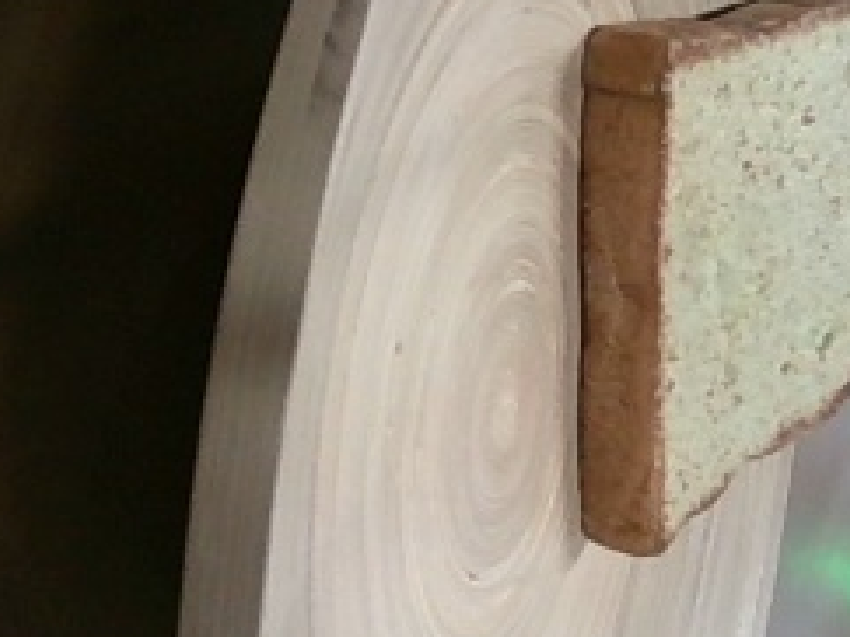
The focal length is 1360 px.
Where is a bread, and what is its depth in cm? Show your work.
Position in the image: (757, 138)
Edges: (755, 1), (755, 456)
Span in pixels = 456 - 1 = 455 px
Real span ≈ 10.5 cm
Distance = focal length * real span / span in pixels = 1360 * 10.5 / 455 = 31.4 cm
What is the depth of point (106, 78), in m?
0.183
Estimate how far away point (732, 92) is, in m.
0.279
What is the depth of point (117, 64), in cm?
18.4
